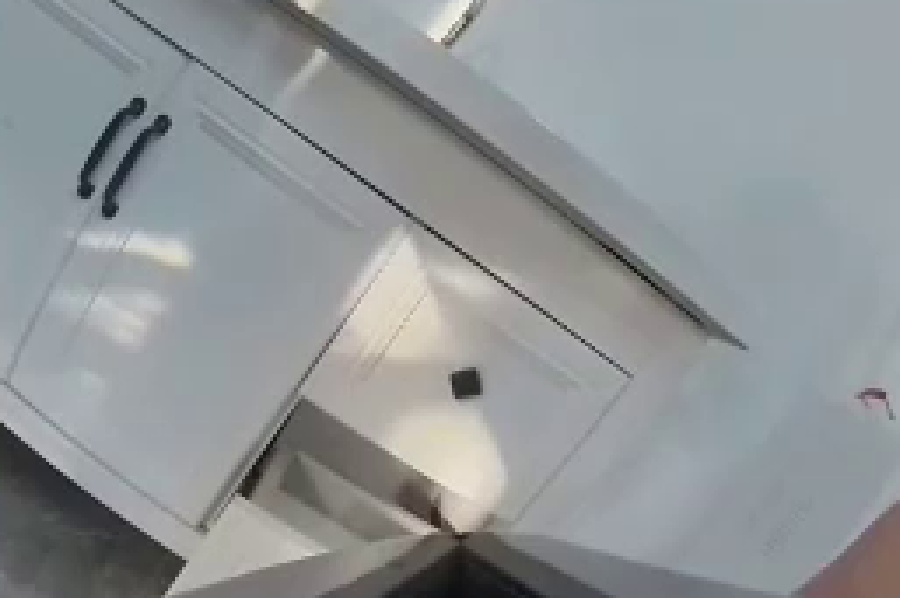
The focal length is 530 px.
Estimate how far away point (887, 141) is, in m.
1.033
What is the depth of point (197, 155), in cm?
52.3
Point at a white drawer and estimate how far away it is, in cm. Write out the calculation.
Position in the image: (435, 316)
Endpoints: (359, 310), (568, 449)
Size in the image = √((568 - 359)² + (449 - 310)²) = 251 px
Actual size ≈ 28.6 cm
Distance = focal length · actual size / size in the image = 530 · 28.6 / 251 = 60.4 cm
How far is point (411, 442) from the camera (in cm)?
57.5
